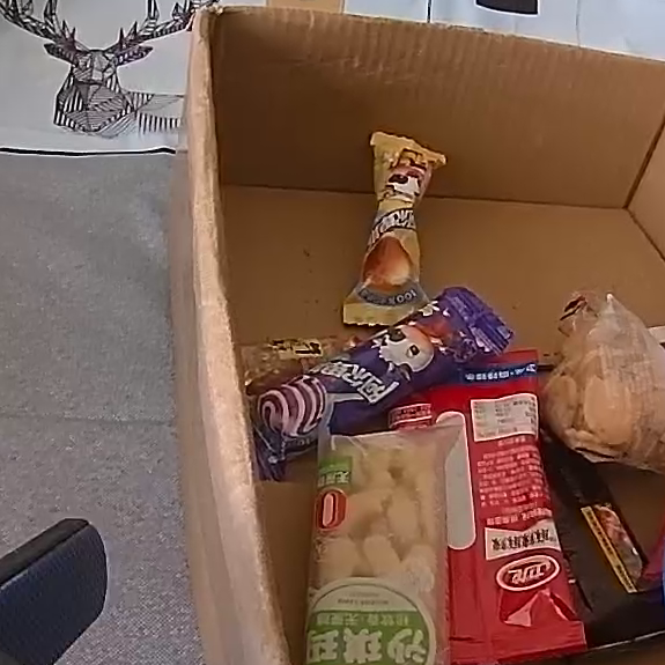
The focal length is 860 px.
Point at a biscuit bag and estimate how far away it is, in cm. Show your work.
Position in the image: (381, 490)
Edges: (309, 596), (446, 597)
Size in the image = √((446 - 309)² + (597 - 596)²) = 137 px
True size ≈ 4.1 cm
Distance = focal length × true size / size in the image = 860 × 4.1 / 137 = 25.7 cm
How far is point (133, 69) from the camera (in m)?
0.578
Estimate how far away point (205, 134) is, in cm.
28.7
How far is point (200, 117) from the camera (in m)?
0.299
